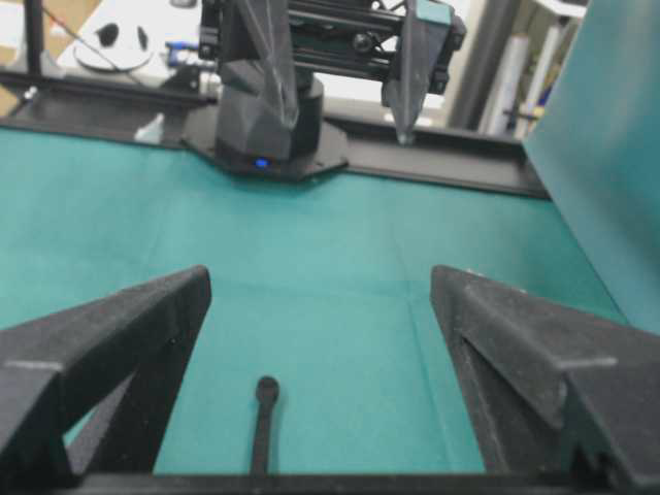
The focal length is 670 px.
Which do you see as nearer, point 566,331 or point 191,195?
point 566,331

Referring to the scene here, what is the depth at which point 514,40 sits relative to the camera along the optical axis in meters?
2.856

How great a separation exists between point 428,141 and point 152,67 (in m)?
0.522

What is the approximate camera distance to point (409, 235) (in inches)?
28.76

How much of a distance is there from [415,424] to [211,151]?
43.4cm

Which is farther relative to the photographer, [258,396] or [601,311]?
[601,311]

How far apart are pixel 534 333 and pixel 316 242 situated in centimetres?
58.8

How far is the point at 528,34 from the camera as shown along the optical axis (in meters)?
3.072

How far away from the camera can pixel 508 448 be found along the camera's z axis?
117 mm

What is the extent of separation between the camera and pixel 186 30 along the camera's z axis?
1378 mm

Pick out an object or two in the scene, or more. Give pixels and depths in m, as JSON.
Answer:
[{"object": "Velcro", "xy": [263, 423], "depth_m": 0.463}]

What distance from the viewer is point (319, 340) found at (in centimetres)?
55.5

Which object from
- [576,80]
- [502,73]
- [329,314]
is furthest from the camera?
[502,73]

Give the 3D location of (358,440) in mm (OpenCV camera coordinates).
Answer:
(23, 130, 471)

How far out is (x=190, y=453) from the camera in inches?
17.14

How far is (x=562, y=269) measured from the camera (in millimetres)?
730

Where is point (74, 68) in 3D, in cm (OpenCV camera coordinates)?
(-41.9, -31.5, 111.7)

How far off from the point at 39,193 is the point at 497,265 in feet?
1.565
